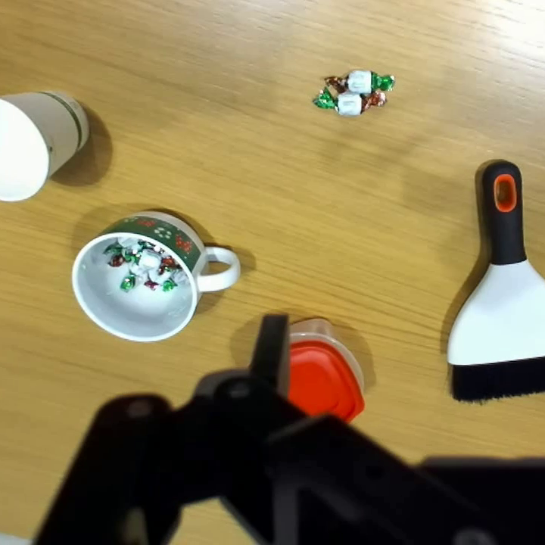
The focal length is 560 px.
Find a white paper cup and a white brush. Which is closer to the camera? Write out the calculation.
White paper cup: at (14, 143), depth ~ 46.0 cm
White brush: at (515, 318), depth ~ 60.0 cm
Comparison: 46.0 < 60.0
Closer to the camera: white paper cup
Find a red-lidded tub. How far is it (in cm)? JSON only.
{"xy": [324, 383], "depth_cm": 58.6}
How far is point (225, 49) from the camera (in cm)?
51.6
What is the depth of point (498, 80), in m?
0.515
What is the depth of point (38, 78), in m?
0.535
